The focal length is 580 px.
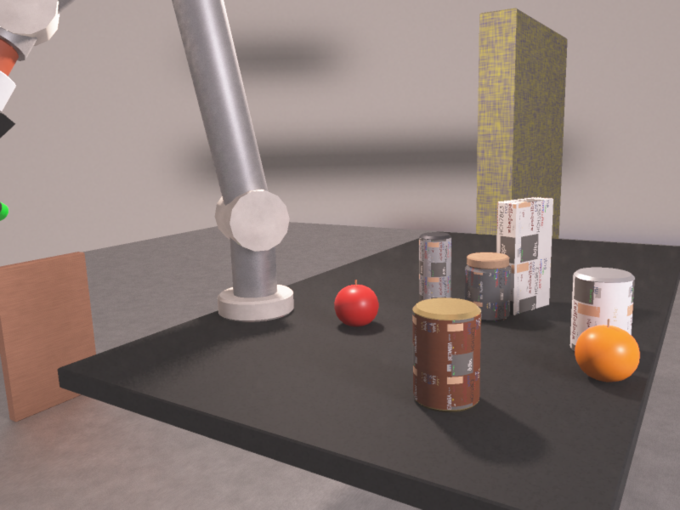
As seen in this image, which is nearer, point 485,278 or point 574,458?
point 574,458

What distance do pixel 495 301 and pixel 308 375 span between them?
13.63 inches

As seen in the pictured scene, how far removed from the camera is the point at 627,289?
74.4 centimetres

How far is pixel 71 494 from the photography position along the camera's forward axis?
1556 mm

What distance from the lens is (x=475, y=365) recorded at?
0.630 meters

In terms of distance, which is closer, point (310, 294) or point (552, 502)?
point (552, 502)

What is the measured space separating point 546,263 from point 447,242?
0.186 metres

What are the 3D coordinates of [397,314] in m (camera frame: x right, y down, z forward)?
(0.097, 0.100, 0.993)

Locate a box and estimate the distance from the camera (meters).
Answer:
[526,250], 0.962 meters

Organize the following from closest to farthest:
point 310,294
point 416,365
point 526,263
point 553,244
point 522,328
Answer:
point 416,365
point 522,328
point 526,263
point 310,294
point 553,244

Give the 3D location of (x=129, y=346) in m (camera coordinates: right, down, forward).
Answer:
(-0.314, 0.136, 0.872)

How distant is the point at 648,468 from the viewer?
5.232ft

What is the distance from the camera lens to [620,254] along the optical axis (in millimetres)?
1424

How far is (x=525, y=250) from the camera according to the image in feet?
3.152

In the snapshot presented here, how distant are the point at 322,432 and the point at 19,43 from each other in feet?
2.293

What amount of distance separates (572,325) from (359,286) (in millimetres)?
318

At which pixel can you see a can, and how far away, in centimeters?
(601,300), 74.7 centimeters

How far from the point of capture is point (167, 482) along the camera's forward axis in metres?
1.598

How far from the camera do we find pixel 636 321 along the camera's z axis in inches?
36.06
